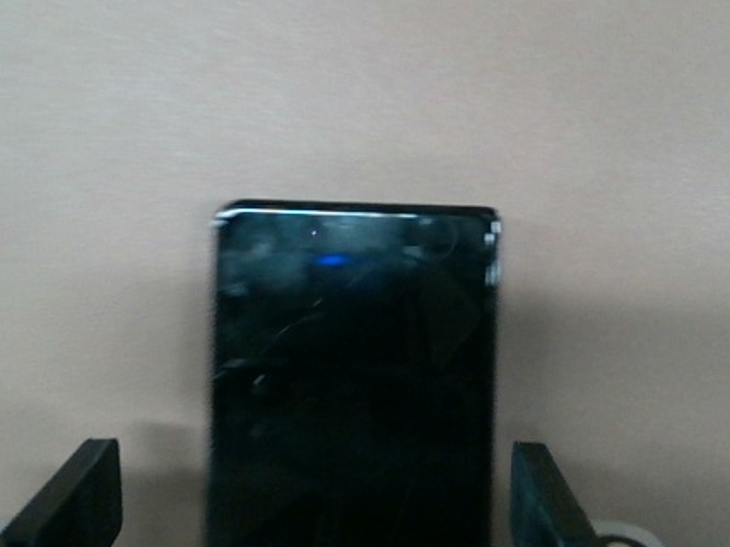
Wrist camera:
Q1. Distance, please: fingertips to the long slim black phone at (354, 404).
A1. About 2.0 cm.

